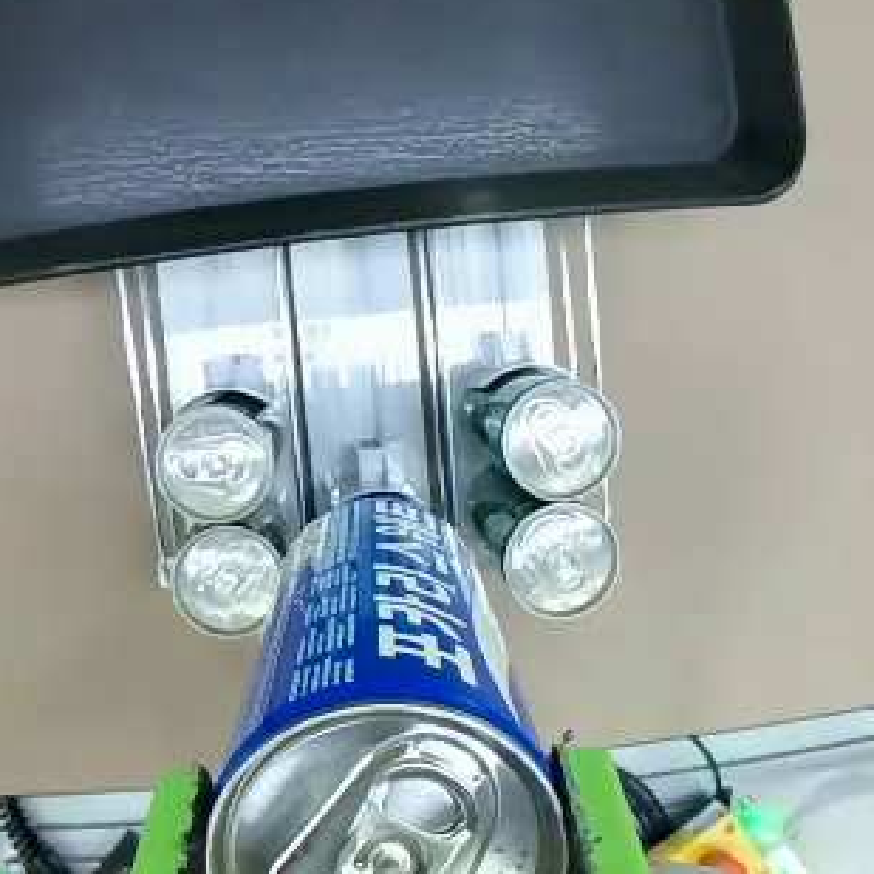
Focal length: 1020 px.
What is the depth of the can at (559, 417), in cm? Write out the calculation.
Real size ≈ 5.0 cm
Endpoints: (502, 461), (594, 391)
Size in the image = √((594 − 502)² + (461 − 391)²) = 116 px
Distance from the camera = focal length × real size / size in the image = 1020 × 5.0 / 116 = 44.0 cm
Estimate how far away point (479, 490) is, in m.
0.534
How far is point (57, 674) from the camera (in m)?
0.597
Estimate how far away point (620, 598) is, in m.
0.586
